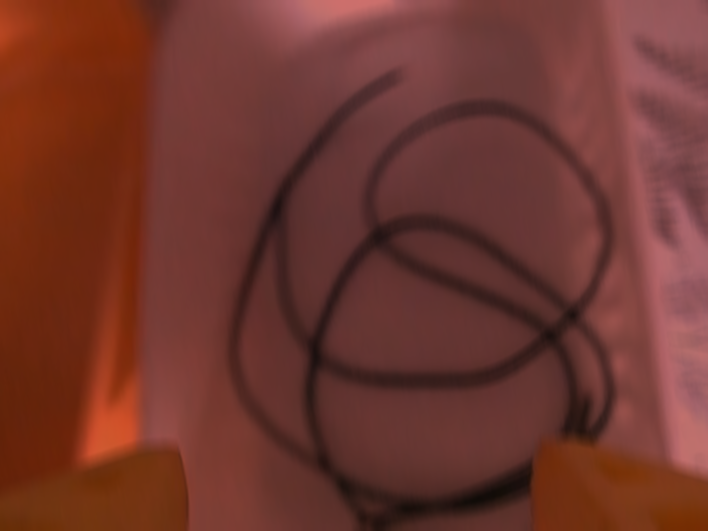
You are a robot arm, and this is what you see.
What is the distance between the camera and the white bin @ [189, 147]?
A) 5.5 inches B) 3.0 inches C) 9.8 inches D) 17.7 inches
C
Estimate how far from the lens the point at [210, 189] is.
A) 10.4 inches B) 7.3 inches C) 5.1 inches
A
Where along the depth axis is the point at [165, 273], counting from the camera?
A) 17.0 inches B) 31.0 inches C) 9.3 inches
C
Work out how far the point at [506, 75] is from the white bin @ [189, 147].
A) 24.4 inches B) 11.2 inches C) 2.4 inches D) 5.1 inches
D
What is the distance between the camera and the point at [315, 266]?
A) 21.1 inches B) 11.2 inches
B
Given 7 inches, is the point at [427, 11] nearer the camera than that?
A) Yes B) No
B
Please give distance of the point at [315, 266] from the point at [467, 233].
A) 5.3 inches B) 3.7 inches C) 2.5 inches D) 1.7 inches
C
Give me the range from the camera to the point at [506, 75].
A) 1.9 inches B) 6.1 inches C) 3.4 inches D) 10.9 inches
D
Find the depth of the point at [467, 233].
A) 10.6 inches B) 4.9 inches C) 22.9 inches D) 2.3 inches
A
